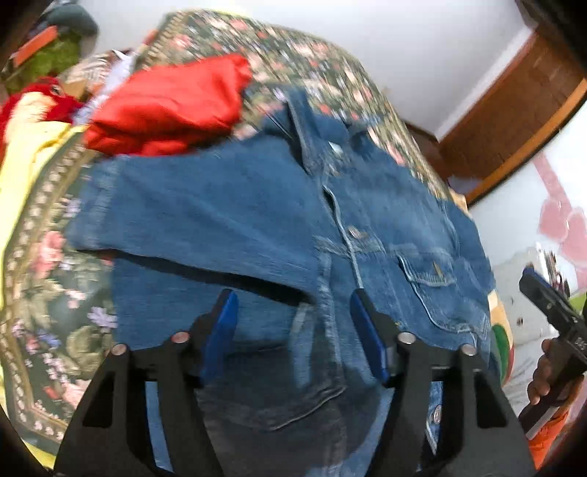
spatial distance the surface at (419, 136) to the surface at (302, 145): 217.2 cm
the surface at (443, 102) / the surface at (156, 298) distance: 234.9 cm
Euclidean the surface at (209, 53)–the surface at (430, 224): 58.6 cm
distance camera to the surface at (430, 224): 33.1 cm
nearer to lens (the surface at (443, 102) / the surface at (393, 228)): the surface at (393, 228)
